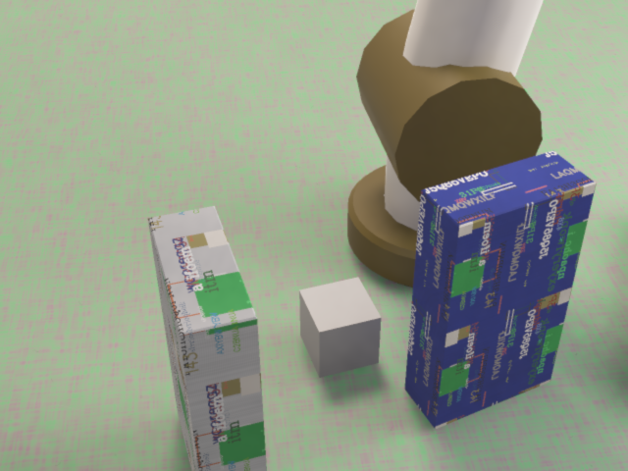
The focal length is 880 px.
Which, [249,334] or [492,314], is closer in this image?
[249,334]

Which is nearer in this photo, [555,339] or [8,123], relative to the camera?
[555,339]

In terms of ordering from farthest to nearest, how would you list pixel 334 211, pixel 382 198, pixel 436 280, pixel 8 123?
pixel 8 123
pixel 334 211
pixel 382 198
pixel 436 280

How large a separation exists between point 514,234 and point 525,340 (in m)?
0.095

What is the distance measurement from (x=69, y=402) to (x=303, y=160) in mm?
323

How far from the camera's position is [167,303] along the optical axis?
445 mm

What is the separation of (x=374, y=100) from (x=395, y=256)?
0.114 meters

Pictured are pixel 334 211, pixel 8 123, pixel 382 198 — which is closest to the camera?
pixel 382 198

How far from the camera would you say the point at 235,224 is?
0.724 m

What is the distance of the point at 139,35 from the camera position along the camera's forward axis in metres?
1.005

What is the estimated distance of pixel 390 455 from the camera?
0.538m

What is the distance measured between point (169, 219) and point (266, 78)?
48.0 cm

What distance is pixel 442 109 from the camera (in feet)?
1.863

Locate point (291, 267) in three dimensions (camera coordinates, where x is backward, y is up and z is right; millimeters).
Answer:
(-680, -25, -17)

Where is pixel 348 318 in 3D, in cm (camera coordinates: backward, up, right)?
(-57.3, -5.4, 2.3)

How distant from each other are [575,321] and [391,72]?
22.1cm

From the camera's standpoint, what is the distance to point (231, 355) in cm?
41.7

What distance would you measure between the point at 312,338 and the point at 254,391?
0.497ft

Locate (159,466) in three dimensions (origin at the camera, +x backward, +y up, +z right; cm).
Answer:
(-53.3, -14.0, -9.4)

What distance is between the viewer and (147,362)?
601 mm

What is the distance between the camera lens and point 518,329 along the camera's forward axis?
532 mm

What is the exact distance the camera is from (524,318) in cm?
52.8

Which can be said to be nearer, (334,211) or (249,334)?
(249,334)
